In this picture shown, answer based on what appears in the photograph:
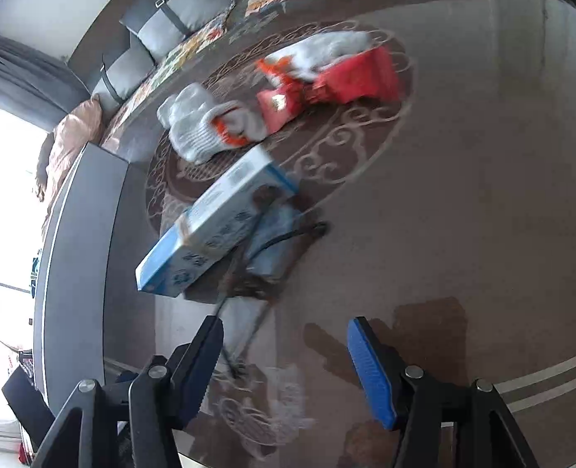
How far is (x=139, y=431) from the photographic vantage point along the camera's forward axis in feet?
0.139

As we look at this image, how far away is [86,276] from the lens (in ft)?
1.006

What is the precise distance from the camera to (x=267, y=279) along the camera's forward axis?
0.179 meters

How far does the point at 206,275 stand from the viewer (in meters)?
0.212

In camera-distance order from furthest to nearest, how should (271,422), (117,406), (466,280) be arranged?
(271,422)
(466,280)
(117,406)

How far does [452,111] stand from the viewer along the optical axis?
14.5 centimetres

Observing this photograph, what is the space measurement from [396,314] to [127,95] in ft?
5.237

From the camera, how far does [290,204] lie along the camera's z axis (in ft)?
0.621

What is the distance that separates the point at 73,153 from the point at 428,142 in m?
1.529

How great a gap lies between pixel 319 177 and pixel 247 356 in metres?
0.140

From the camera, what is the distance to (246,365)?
16.5 cm

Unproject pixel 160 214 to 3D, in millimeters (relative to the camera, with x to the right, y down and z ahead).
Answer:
(-157, -27, 288)

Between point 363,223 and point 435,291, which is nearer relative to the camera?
point 435,291

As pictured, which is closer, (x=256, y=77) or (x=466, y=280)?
(x=466, y=280)

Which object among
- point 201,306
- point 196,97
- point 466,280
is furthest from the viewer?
point 196,97

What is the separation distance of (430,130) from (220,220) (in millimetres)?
161

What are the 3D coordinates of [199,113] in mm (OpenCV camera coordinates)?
(-89, -126, 232)

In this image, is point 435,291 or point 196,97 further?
point 196,97

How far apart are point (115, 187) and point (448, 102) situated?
500 millimetres

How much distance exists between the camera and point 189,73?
43.8 centimetres

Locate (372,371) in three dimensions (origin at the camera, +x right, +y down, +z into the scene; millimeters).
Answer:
(31, 49, 80)

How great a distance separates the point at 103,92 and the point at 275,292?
166.1 centimetres

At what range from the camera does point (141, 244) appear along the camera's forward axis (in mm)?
294
